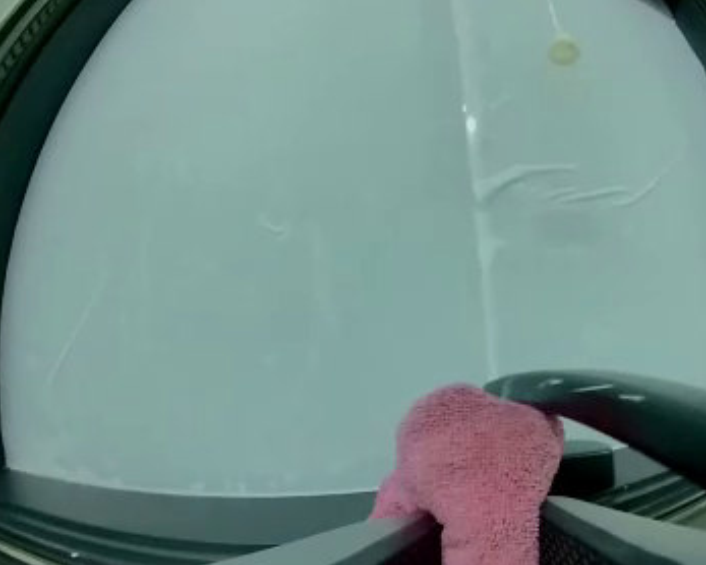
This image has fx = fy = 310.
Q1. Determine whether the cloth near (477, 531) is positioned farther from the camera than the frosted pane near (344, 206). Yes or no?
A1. No.

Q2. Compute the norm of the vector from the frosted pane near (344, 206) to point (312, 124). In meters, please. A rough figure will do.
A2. 0.07 m.

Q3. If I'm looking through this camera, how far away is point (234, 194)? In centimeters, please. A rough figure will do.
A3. 21 cm.

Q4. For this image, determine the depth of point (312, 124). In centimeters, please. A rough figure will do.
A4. 22 cm.

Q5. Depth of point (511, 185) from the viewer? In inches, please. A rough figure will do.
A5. 8 in.

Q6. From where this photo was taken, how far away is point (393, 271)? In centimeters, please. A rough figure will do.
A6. 18 cm.

